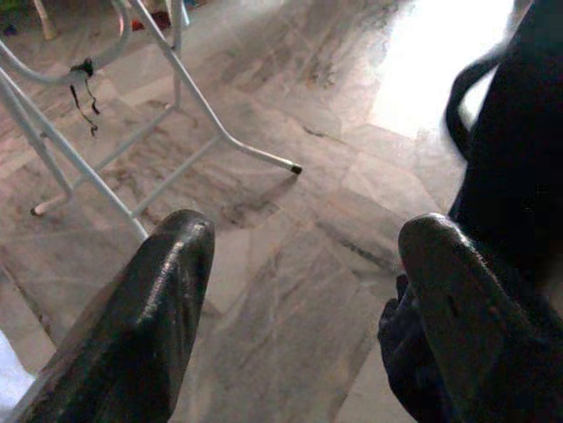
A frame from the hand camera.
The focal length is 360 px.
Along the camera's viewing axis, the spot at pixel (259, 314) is 81.4 cm out.
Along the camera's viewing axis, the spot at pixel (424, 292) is 9.2 cm out.
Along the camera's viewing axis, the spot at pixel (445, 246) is 8.1 cm out.
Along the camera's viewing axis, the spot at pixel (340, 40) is 147.7 cm out.
